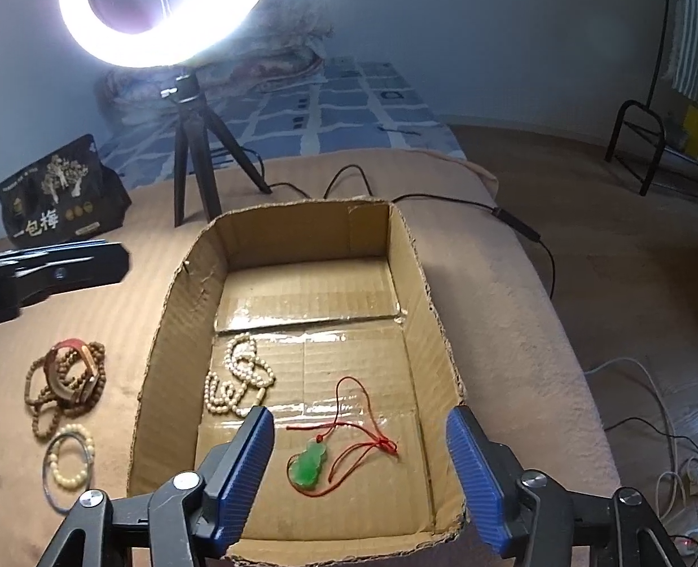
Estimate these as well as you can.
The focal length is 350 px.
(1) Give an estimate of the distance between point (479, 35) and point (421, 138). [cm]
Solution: 113.8cm
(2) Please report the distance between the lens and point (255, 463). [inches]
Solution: 3.4in
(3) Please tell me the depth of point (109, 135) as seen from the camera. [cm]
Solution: 92.1cm
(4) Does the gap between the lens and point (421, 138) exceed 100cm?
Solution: no
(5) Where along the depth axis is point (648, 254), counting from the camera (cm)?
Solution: 82.3cm
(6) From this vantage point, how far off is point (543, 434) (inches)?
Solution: 8.0in
